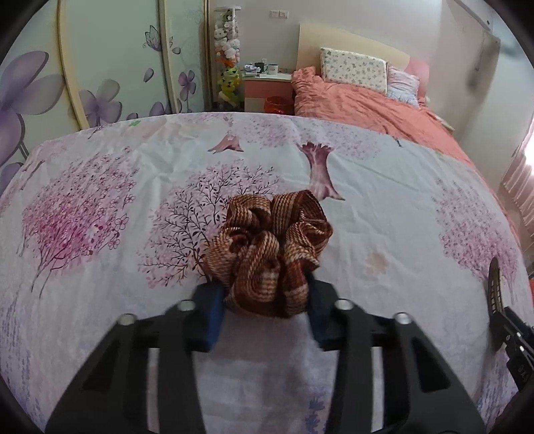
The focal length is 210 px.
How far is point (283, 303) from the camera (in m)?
0.095
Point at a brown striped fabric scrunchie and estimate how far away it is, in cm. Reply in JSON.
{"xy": [270, 247], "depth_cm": 10.1}
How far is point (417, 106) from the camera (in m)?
1.403
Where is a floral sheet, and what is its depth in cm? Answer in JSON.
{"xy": [100, 234], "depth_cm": 13.8}
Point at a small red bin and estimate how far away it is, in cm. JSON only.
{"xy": [279, 103], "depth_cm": 155.0}
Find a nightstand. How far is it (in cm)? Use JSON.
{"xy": [267, 87], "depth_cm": 151.9}
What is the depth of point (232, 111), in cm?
185.5
